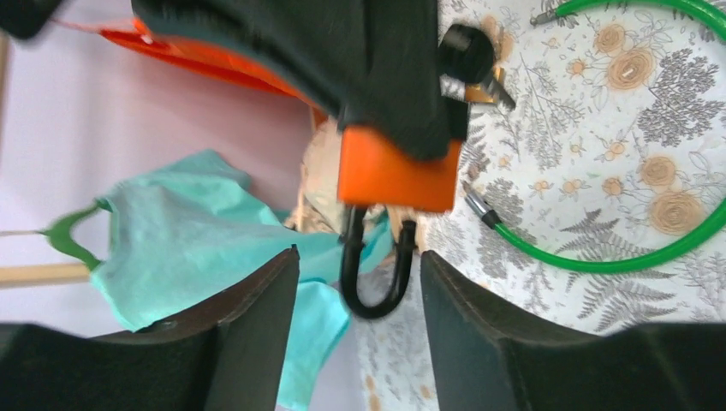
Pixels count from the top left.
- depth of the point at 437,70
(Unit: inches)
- 4.6 in.
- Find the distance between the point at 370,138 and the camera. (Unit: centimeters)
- 12.2 cm.
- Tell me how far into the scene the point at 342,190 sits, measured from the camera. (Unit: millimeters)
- 126 mm.
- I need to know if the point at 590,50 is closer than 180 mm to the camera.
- No.
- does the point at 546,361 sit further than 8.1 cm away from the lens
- No.
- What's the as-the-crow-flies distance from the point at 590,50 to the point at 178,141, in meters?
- 0.684 m.
